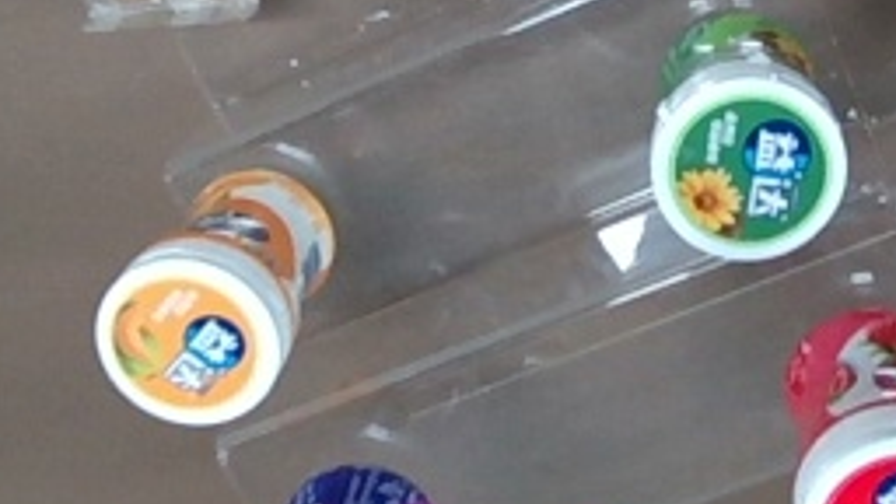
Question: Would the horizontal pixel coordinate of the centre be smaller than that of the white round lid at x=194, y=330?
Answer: no

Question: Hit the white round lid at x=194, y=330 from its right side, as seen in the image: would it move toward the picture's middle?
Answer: no

